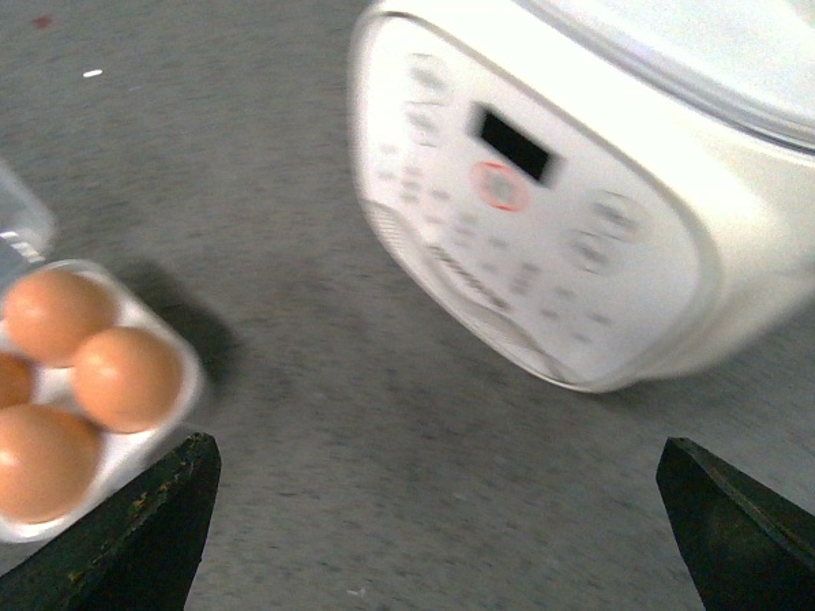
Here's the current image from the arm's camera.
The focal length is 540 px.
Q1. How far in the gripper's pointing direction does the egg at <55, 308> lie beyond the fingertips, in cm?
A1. About 12cm.

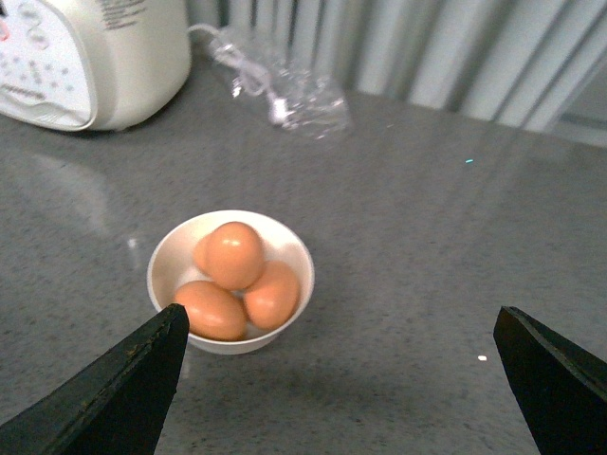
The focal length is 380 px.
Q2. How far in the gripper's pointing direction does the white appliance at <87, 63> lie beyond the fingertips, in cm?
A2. About 29cm.

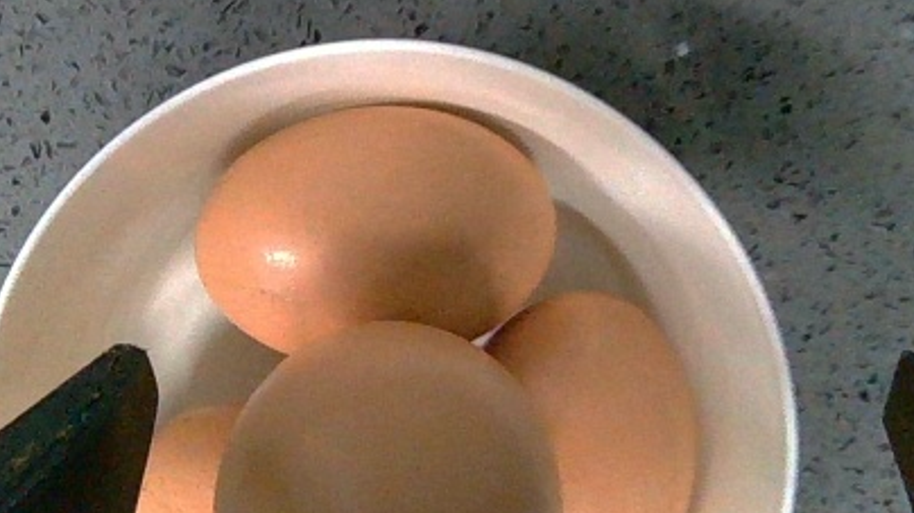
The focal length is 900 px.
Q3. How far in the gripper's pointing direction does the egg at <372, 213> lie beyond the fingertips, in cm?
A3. About 4cm.

